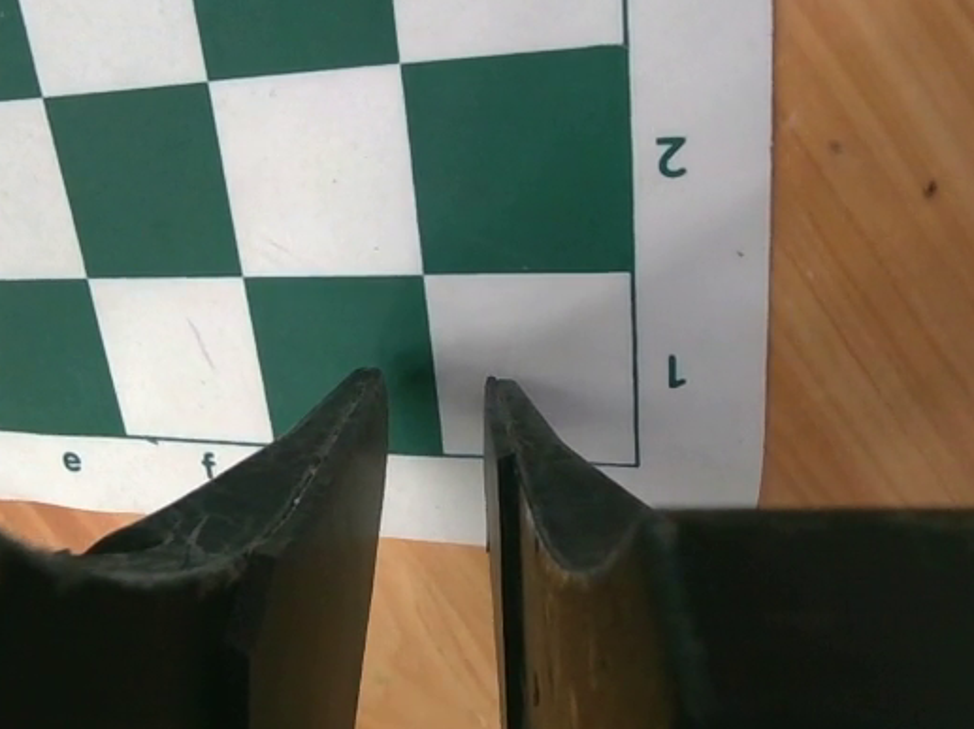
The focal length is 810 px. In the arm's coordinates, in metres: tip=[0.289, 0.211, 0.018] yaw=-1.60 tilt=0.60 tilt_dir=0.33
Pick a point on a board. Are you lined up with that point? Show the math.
Board: pixel (170, 129)
Going straight down, the gripper lands at: (438, 381)
Offset right in the image ≈ -0.051 m
Offset up in the image ≈ 0.047 m
Image right, in the arm's axes = (cos(yaw), sin(yaw)) = (cos(-1.60), sin(-1.60)) = (-0.029, -1.000)
Image up, in the arm's axes = (-sin(yaw), cos(yaw)) = (1.000, -0.029)
Move = offset right * image right + offset up * image up = -0.051 * (-0.029, -1.000) + 0.047 * (1.000, -0.029) = (0.048, 0.050) m
Goal = tip + move = (0.289, 0.211) + (0.048, 0.050) = (0.337, 0.261) m
Length of the move = sqrt(0.048^2 + 0.050^2) = 0.069 m
Lined up (within 0.02 m)? 0.069 >= 0.02, so no
